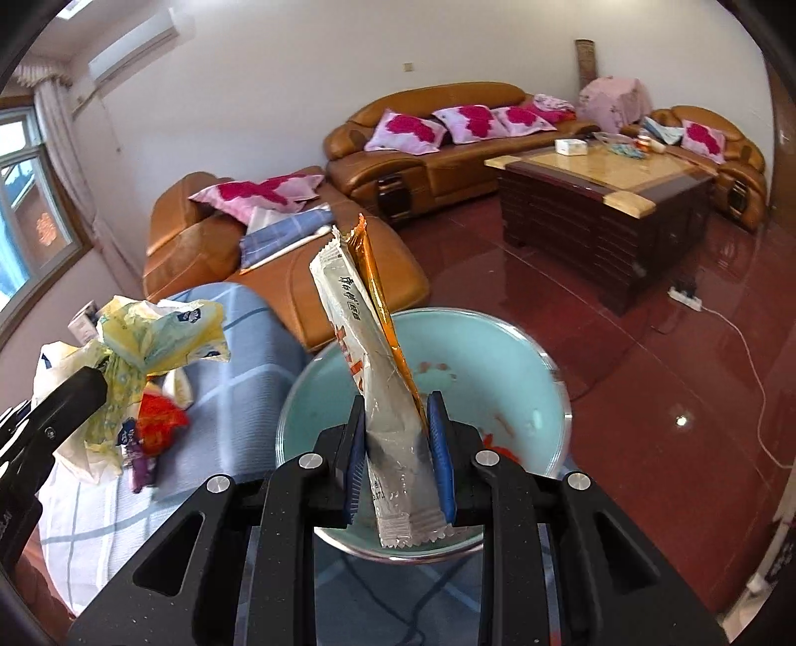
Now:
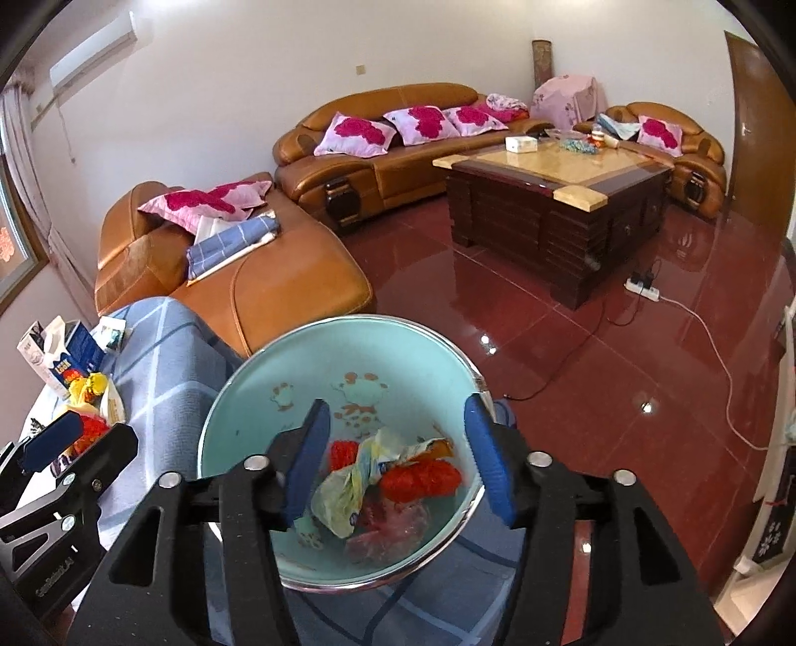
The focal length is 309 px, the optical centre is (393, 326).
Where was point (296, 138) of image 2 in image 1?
[347, 134]
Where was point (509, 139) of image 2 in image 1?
[559, 142]
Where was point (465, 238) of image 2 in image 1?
[515, 238]
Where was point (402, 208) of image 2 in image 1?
[453, 207]
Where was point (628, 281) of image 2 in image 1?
[672, 289]
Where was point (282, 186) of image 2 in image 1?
[334, 180]
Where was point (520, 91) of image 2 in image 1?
[565, 91]
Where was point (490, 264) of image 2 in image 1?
[540, 266]
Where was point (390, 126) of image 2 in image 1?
[440, 124]
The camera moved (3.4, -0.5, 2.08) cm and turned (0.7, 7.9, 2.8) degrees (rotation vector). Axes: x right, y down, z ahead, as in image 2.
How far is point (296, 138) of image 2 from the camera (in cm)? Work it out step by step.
Same point in image 1: (347, 134)
Lens distortion: too large to triangulate
Depth by eye ≈ 187.1 cm
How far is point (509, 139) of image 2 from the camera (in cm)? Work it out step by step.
Same point in image 1: (559, 142)
Lens distortion: too large to triangulate
Depth by eye ≈ 119.2 cm
